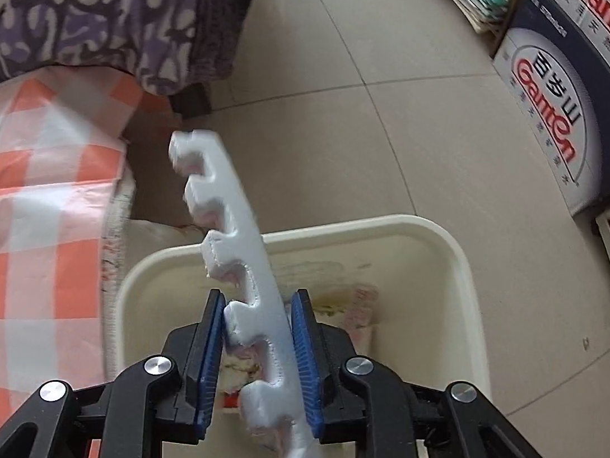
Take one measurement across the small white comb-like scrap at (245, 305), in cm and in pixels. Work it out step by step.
Real span ≈ 2.0 cm
Endpoints: (224, 311), (280, 296)
Span in pixels = √((280 - 224)² + (311 - 296)²) = 58 px
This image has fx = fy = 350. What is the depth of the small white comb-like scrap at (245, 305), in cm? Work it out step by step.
Distance from the camera = focal length · real span / span in pixels = 350 · 2.0 / 58 = 12.1 cm
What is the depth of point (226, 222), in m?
0.125
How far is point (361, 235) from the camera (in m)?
0.210
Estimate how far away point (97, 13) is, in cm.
31.3
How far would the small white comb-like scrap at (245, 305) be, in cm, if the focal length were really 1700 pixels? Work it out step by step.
Distance from the camera = focal length · real span / span in pixels = 1700 · 2.0 / 58 = 58.6 cm
